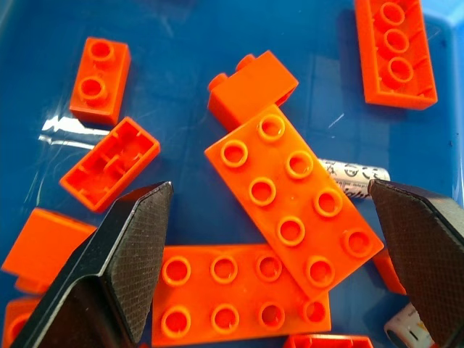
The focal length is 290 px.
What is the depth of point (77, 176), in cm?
9.8
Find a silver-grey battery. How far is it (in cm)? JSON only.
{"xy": [353, 177], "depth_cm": 11.7}
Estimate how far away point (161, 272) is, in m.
0.093
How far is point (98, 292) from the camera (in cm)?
5.7
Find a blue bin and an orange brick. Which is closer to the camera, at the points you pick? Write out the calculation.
Blue bin: at (184, 41), depth ~ 12.9 cm
Orange brick: at (309, 222), depth ~ 9.6 cm
Depths: 9.6 < 12.9
Closer: orange brick
